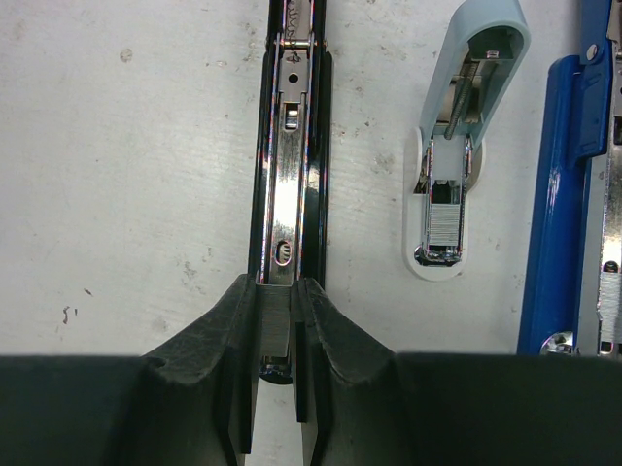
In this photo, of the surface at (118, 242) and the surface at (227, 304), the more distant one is the surface at (118, 242).
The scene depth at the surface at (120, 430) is 32 mm.
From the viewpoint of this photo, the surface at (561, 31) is 196 mm away.
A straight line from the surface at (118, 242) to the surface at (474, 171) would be 165 mm long.
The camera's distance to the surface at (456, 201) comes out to 178 mm.
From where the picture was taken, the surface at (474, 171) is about 176 mm away.
